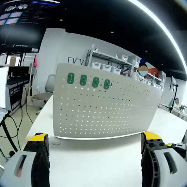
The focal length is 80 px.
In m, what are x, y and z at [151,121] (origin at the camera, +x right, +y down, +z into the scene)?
(0.477, 0.227, 0.534)

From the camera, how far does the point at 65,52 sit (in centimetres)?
239.8

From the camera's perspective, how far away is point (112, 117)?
0.41 metres

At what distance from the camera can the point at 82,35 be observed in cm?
241.2

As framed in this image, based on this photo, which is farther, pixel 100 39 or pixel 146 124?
pixel 100 39

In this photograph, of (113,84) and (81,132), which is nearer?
(113,84)

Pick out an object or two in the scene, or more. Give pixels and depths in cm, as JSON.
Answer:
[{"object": "white table", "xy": [97, 163], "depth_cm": 25.8}]

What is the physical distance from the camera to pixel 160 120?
81.6 centimetres

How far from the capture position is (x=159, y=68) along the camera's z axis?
337.1 cm

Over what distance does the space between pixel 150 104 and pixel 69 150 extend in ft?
1.87

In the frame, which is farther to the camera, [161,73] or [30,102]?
[161,73]

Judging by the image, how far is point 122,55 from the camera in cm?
246.3

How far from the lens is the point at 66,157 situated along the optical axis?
10.27 inches

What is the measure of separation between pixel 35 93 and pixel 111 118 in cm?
270.1

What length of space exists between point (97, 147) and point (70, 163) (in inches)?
6.55

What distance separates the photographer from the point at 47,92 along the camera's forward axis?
1974 millimetres

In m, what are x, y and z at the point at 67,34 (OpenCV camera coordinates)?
(-0.903, -2.050, 2.243)

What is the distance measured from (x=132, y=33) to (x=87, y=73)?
2629 mm
